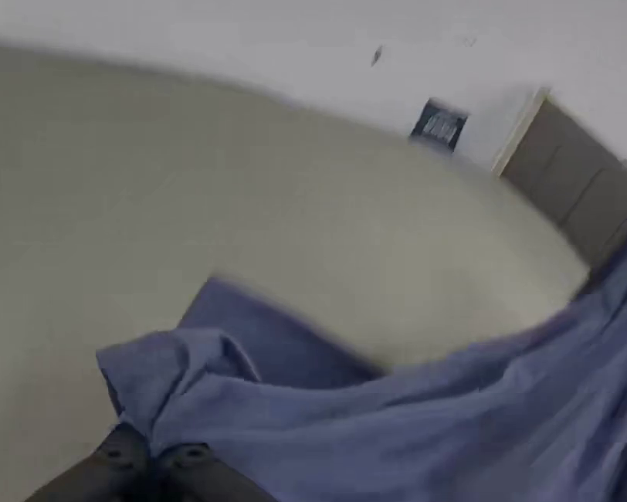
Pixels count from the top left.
> How far would I have to move to get from pixel 36,42 to pixel 477,77 in a straight line?
A) 588.0cm
B) 1277.7cm
C) 270.6cm
D) 124.6cm
D
> What is the direct line distance between pixel 384,236 and pixel 269,23?
A) 32.4cm
B) 62.5cm
B
> Estimate, in the real 3D scene, the distance from pixel 134,208 to pixel 266,162.
A) 17.3cm
B) 30.4cm
C) 9.8cm
B
> distance camera pixel 266,162
A) 76.1cm
B) 120.6cm
A
> Pixel 179,318 — depth?
A) 100.5cm
B) 42.2cm
C) 65.1cm
B
> Give the depth of pixel 384,236 relative to the camera.
A) 52.7cm
B) 74.3cm
C) 147.3cm
D) 104.6cm
B
> what depth is pixel 269,23 at
A) 167.1cm
B) 59.6cm
C) 99.8cm
C
